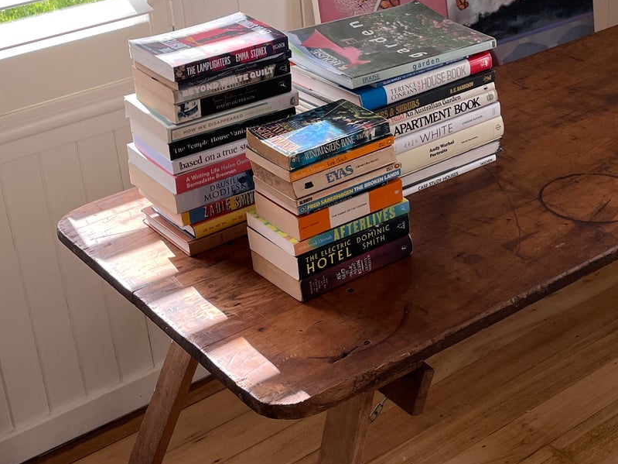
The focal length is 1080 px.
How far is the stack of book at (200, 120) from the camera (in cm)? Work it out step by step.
Edges: (209, 21), (209, 249)
Actual size ≈ 34.3 cm
Apparent size = 249 − 21 = 228 px
Depth = focal length × actual size / apparent size = 1080 × 34.3 / 228 = 162.5 cm
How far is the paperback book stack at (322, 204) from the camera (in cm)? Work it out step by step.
Edges: (330, 103), (329, 291)
Actual size ≈ 26.4 cm
Apparent size = √((330 − 329)² + (291 − 103)²) = 188 px
Depth = focal length × actual size / apparent size = 1080 × 26.4 / 188 = 151.7 cm
